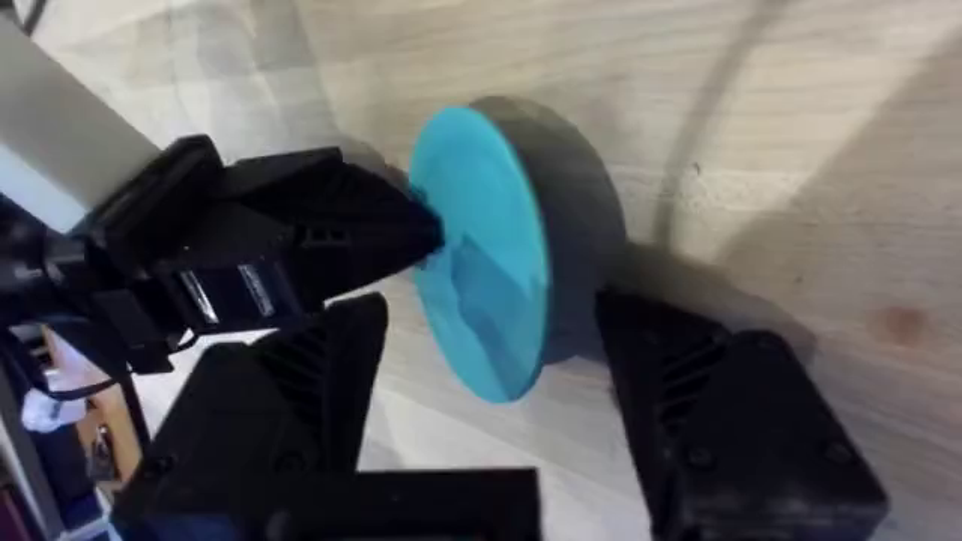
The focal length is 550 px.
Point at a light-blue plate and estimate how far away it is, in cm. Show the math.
Pixel: (483, 280)
Opposite edges: (475, 112), (488, 400)
Size in the image = √((488 - 475)² + (400 - 112)²) = 288 px
Actual size ≈ 11.0 cm
Distance from the camera = focal length × actual size / size in the image = 550 × 11.0 / 288 = 21.0 cm
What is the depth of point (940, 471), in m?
0.151
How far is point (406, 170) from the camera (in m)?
0.258
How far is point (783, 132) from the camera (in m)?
0.152
